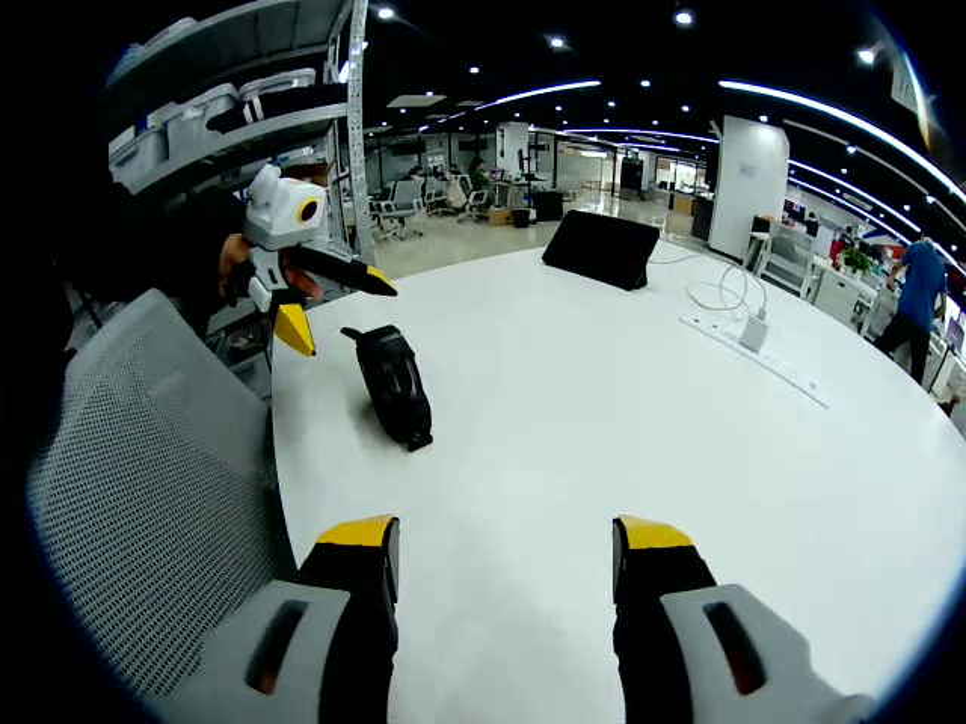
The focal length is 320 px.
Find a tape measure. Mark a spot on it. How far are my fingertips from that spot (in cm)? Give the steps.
Where the fingertips would meet: pixel (504, 516), depth ≈ 12.5 cm
Tape measure: pixel (393, 385), depth ≈ 25.4 cm
Ahead = object depth − fingertip depth = 25.4 − 12.5 = 12.9 cm
Right of the fingertips ≈ -8.8 cm
Down from the fingertips ≈ -5.0 cm
Total distance = √(ahead² + right² + down²) = √(12.9² + (-8.8)² + (-5.0)²) = 16.4 cm
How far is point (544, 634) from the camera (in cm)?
14.1
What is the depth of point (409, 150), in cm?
471.5
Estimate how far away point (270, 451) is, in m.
0.274
